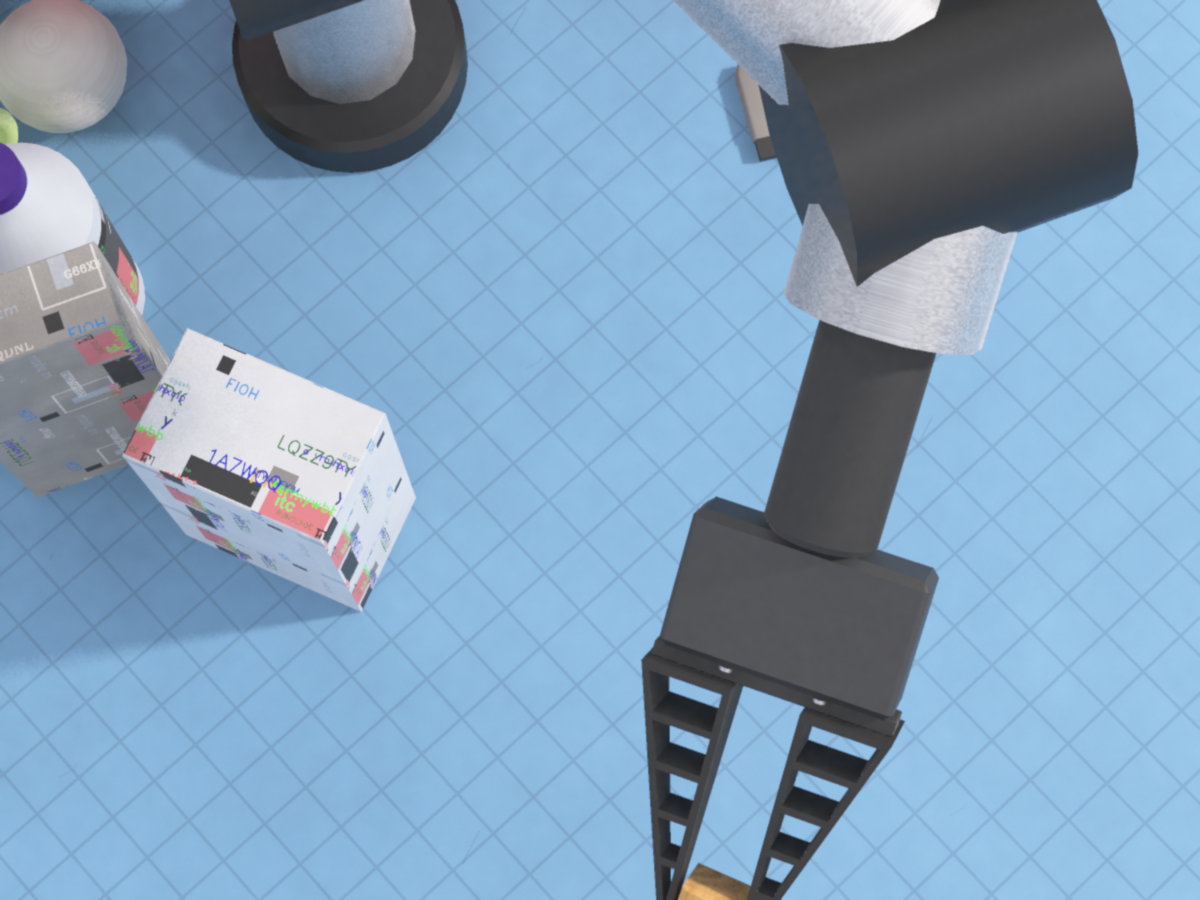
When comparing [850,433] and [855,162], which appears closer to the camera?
[855,162]

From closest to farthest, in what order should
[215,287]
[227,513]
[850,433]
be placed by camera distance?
[850,433]
[227,513]
[215,287]

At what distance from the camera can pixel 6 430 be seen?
1.057 m

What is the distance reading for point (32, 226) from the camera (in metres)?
1.045

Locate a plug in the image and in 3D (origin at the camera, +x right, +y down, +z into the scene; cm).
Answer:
(754, 114), at (7.7, -16.8, 119.9)

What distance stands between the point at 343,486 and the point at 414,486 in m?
0.160

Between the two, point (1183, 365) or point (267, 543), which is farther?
point (1183, 365)

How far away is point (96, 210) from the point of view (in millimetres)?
1080

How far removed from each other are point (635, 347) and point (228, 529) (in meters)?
0.227

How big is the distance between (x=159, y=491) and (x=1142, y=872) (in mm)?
484

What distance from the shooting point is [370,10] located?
1.091 metres

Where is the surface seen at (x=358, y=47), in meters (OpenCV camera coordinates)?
(-0.113, -0.188, 1.116)

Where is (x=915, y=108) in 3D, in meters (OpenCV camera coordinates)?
(0.096, -0.104, 0.732)

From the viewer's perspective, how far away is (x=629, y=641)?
114.1 centimetres

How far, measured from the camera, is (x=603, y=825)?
1.119 meters

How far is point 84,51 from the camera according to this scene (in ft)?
3.792

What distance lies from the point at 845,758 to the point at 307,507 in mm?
278

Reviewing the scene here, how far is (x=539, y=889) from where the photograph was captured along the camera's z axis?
3.648 ft
